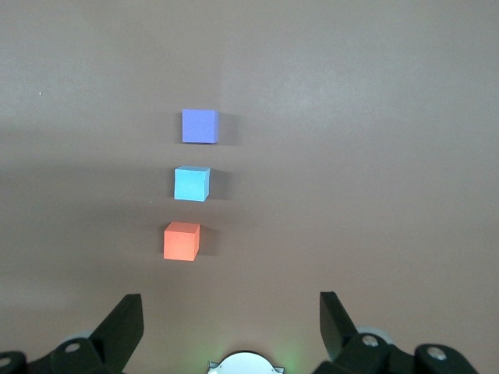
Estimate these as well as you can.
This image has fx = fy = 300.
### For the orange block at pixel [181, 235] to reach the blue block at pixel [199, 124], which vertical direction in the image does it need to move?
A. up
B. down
A.

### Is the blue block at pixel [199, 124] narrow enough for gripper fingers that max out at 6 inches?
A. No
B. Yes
B.

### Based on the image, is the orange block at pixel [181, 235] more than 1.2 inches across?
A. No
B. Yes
B.

